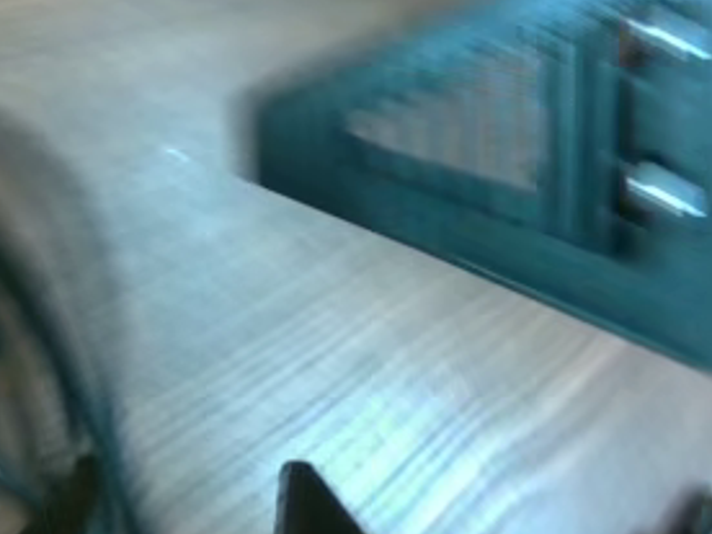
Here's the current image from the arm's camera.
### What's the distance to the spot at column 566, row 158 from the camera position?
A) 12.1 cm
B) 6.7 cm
A

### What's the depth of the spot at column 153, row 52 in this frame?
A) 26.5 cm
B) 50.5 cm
A

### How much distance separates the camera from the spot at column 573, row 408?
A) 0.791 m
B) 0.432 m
B

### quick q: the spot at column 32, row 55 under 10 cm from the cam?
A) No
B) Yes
A

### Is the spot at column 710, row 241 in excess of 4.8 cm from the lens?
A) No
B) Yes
B

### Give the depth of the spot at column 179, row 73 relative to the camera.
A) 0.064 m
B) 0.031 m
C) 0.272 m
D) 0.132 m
C

